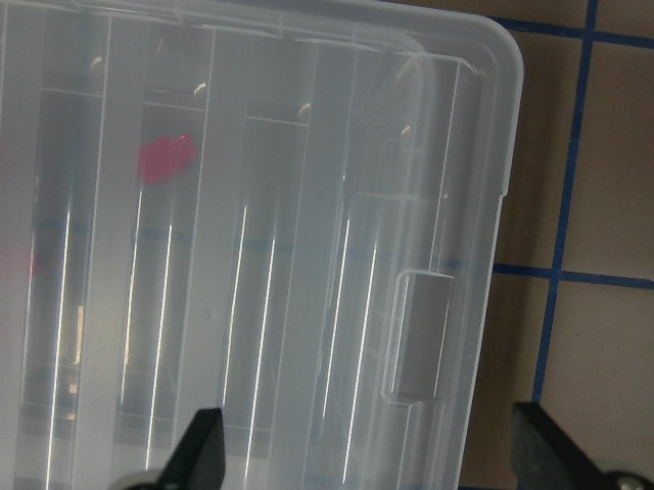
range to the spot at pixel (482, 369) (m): 0.488
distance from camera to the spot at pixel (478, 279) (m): 0.296
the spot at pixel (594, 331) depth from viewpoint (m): 0.489
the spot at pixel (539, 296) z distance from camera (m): 0.483
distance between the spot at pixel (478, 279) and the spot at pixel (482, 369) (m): 0.229
